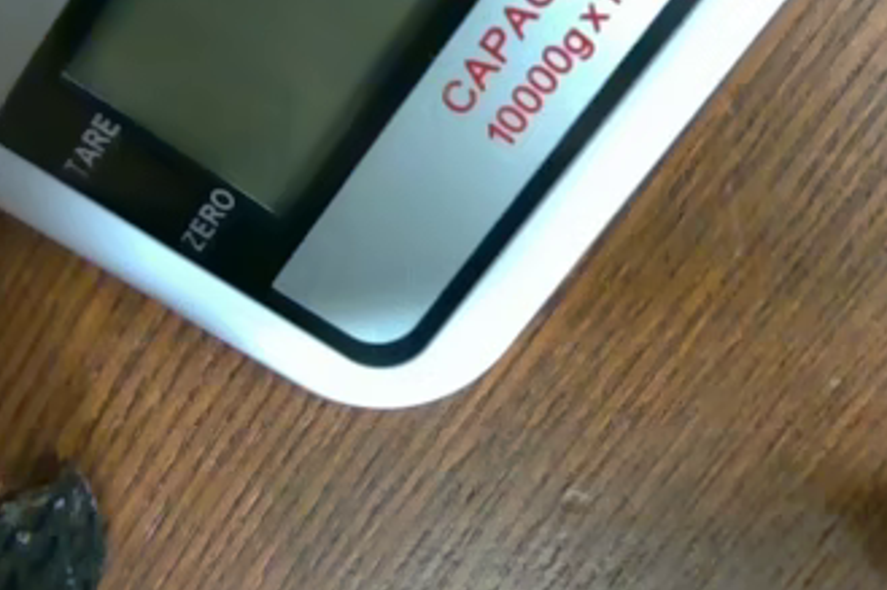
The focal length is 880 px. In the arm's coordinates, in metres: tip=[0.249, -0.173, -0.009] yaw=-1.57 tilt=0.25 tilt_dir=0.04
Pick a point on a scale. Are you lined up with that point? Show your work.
Scale: at (303, 4)
Going straight down, the gripper lands at: (517, 514)
Error right in the picture ≈ -0.017 m
Error up in the picture ≈ 0.055 m
Picture right, in the arm's axes = (cos(yaw), sin(yaw)) = (cos(-1.57), sin(-1.57)) = (0.001, -1.000)
Picture up, in the arm's axes = (-sin(yaw), cos(yaw)) = (1.000, 0.001)
Move = error right * picture right + error up * picture up = -0.017 * (0.001, -1.000) + 0.055 * (1.000, 0.001) = (0.055, 0.017) m
Goal = tip + move = (0.249, -0.173) + (0.055, 0.017) = (0.304, -0.156) m
Length of the move = sqrt(0.055^2 + 0.017^2) = 0.058 m
Lined up (within 0.02 m)? 0.058 >= 0.02, so no
